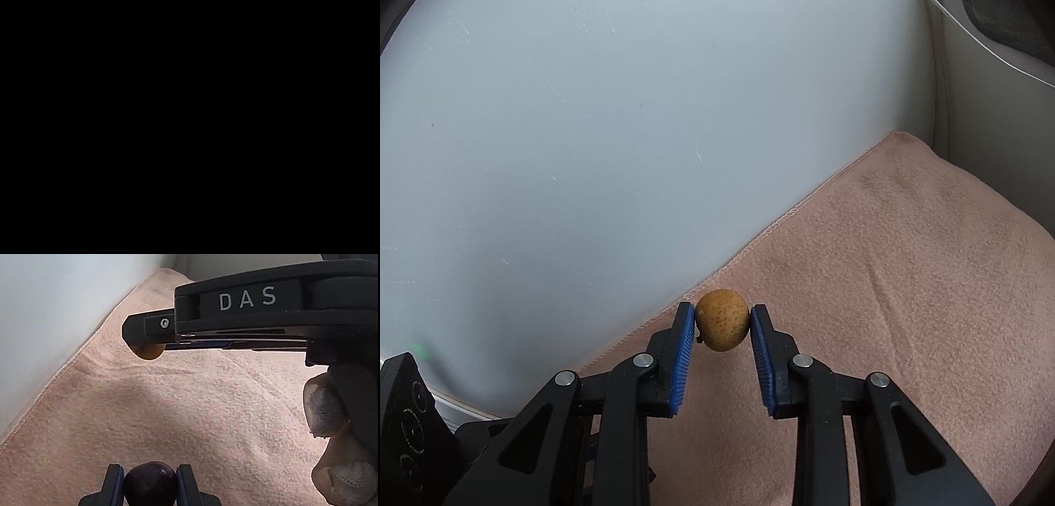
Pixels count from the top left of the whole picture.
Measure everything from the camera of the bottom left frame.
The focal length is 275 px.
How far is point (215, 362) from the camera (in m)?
0.228
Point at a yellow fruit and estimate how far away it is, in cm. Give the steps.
Location: (151, 352)
Opposite edges: (133, 352), (163, 352)
Size in the image = 163 - 133 = 30 px
Actual size: about 2.0 cm
Distance from the camera = focal length * actual size / size in the image = 275 * 2.0 / 30 = 18.3 cm
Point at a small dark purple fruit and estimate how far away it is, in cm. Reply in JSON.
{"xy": [150, 495], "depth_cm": 11.0}
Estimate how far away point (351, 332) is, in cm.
6.4
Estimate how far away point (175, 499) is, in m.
0.117
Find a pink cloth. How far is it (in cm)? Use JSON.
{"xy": [200, 426], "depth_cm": 17.5}
